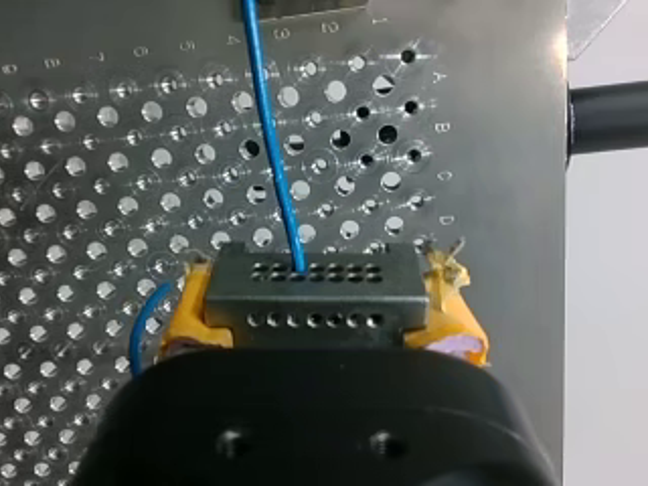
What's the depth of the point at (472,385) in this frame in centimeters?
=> 8.3
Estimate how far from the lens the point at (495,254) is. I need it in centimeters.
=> 27.3
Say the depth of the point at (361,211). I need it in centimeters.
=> 27.2
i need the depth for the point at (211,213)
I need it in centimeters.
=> 27.8
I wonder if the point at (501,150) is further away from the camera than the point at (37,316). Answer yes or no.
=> No.
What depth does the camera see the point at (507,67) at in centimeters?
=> 24.9
